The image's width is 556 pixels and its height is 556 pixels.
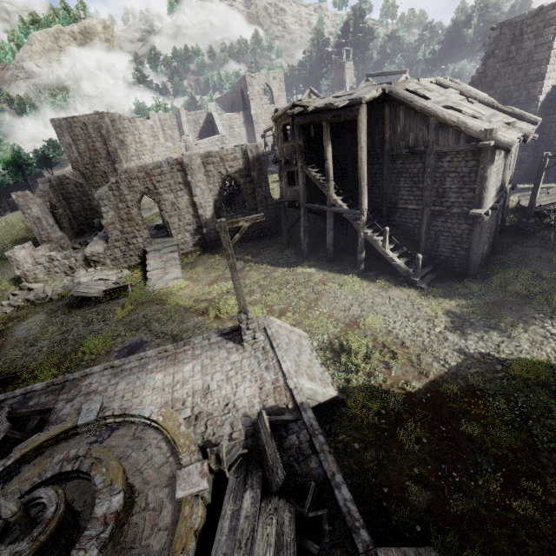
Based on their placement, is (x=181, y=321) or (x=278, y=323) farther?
(x=181, y=321)

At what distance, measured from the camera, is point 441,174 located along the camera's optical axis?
13922mm

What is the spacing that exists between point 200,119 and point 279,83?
1376 centimetres

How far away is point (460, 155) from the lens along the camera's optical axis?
1308cm

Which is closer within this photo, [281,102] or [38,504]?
[38,504]

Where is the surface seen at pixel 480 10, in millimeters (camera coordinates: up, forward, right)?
(49698, 51719, 37739)

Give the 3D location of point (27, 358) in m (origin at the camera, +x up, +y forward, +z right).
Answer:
(-4.24, 14.68, -13.23)

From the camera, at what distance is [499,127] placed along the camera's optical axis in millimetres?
12781

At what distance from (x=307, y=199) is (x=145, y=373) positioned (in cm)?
1424

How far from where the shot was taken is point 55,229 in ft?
82.3

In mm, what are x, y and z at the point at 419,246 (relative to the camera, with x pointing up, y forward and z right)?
(1834, 16078, 8165)

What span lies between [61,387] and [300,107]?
17269mm

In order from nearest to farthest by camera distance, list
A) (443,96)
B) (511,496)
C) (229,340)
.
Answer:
1. (511,496)
2. (229,340)
3. (443,96)

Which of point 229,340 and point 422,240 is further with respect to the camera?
point 422,240

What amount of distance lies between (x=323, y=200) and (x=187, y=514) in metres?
18.5

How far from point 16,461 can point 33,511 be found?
8.59 feet

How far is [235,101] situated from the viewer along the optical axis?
2106 inches

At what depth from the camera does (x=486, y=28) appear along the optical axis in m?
52.3

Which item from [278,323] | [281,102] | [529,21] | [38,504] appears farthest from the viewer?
[281,102]

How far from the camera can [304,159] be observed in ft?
58.0

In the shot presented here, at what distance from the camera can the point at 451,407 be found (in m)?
8.89

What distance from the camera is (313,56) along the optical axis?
62.5 metres

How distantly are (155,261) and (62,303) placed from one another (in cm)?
688
